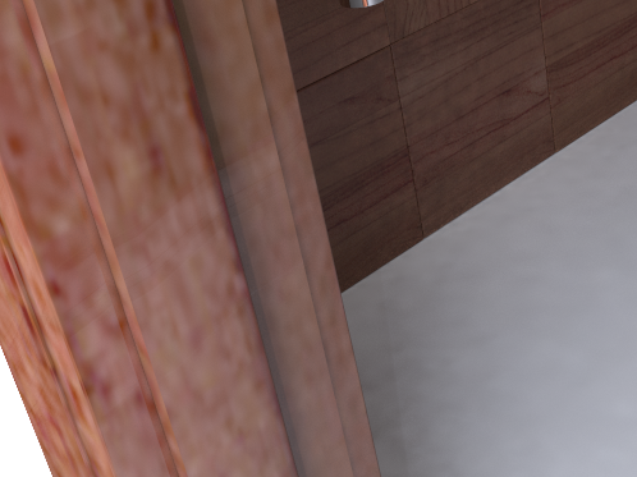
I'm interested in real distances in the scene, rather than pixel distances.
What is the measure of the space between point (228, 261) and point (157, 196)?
0.06 metres

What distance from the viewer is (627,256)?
1.56 metres

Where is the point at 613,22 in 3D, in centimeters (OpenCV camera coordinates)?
(50, -37, 187)

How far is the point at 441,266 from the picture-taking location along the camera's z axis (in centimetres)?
164

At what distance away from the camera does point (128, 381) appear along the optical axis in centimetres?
57

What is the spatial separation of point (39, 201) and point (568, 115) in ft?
4.81

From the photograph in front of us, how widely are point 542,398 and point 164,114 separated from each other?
0.92m

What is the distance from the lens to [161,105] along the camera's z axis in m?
0.52

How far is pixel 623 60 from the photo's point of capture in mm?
1919

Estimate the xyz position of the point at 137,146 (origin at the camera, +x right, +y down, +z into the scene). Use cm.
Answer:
(-8, -4, 52)

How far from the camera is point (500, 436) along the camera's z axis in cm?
130

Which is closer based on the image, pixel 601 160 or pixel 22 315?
pixel 22 315

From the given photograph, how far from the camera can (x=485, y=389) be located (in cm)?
138

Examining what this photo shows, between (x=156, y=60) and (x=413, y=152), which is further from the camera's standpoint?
(x=413, y=152)

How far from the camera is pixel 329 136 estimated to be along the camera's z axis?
1.53m

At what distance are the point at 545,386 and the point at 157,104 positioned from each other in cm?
94

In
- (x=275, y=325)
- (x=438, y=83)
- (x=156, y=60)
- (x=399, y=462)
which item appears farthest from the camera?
(x=438, y=83)

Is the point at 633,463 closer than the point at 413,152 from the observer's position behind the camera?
Yes

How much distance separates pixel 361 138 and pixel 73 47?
1.10 m

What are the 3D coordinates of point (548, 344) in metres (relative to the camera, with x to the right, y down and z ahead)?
(0.29, 0.14, 1.43)

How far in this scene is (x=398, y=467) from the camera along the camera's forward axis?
51.1 inches

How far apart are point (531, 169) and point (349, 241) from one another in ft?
1.30

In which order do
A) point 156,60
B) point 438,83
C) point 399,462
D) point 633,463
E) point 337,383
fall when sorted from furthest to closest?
point 438,83 > point 399,462 > point 633,463 > point 337,383 > point 156,60
